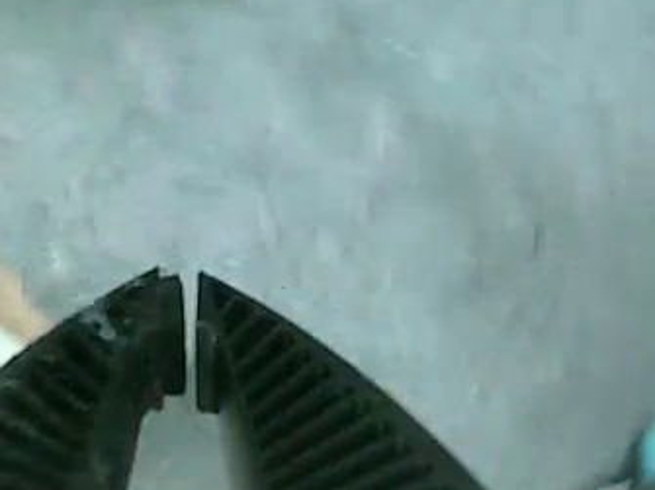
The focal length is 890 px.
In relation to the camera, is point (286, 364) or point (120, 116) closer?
point (286, 364)

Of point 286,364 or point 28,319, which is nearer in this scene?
point 286,364

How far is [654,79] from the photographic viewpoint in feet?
0.698

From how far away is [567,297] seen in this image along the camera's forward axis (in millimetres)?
241

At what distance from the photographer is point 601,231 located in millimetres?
232

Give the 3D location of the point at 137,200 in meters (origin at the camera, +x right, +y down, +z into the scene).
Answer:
(-0.047, -0.011, 0.217)

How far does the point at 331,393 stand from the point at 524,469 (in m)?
0.175

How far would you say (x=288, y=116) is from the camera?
0.210 m

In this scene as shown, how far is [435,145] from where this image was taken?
0.710 ft

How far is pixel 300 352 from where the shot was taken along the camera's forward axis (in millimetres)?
119

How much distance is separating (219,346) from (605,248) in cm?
14.3

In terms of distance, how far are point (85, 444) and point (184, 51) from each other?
0.121 meters

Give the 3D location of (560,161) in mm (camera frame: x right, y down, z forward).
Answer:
(56, -21, 221)

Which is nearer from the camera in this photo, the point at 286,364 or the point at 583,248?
the point at 286,364

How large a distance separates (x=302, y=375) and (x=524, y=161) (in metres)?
0.123

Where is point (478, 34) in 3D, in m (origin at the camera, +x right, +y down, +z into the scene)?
(0.034, -0.048, 0.204)

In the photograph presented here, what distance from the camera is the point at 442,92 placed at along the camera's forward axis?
210 millimetres

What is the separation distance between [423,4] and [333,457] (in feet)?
0.417

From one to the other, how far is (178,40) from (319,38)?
0.106 feet

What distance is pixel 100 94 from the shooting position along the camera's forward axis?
20.3 cm

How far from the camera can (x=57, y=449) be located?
0.321ft
